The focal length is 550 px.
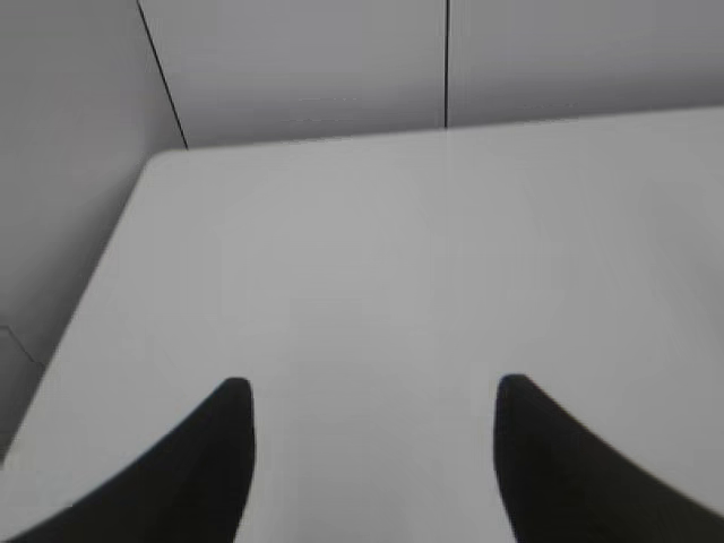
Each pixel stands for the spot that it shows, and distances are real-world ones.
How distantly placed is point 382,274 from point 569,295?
0.543ft

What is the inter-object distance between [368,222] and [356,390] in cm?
21.0

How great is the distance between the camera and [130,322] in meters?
0.499

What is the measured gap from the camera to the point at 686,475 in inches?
14.18

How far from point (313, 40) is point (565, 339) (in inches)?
18.80

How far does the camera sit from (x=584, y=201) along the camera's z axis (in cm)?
58.1

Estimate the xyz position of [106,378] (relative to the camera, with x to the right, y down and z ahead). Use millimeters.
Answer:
(-206, 101, 454)

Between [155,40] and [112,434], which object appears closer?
[112,434]

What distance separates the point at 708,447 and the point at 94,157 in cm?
61.3

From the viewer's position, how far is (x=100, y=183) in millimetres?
614

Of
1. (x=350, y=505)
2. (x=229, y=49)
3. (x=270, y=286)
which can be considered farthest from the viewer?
(x=229, y=49)

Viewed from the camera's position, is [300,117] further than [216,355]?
Yes

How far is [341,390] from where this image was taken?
42.8 centimetres

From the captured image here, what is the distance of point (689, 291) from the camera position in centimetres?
47.8

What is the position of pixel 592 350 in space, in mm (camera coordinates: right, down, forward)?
(181, 76, 439)

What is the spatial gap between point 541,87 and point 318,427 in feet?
1.774

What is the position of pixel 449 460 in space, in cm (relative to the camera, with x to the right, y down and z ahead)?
(5.9, 14.1, 37.9)

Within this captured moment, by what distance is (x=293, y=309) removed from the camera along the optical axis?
0.496m

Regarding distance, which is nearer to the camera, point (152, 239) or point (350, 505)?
point (350, 505)

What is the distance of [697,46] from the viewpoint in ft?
2.276

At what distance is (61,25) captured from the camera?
548mm

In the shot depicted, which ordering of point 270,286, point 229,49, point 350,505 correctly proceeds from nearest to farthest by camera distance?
point 350,505
point 270,286
point 229,49

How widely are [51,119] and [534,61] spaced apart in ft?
1.823
